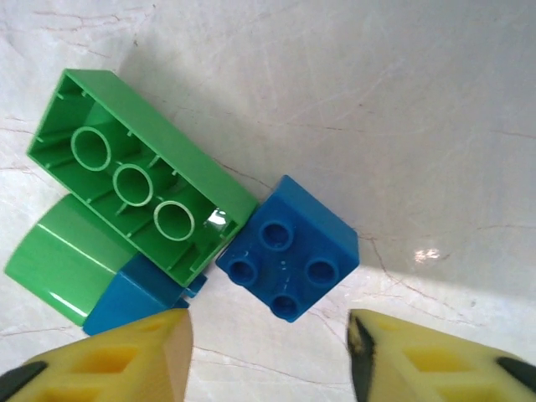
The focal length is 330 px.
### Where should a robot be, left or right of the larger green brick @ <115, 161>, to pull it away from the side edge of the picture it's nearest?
Right

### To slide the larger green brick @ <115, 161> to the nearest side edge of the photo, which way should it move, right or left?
Left

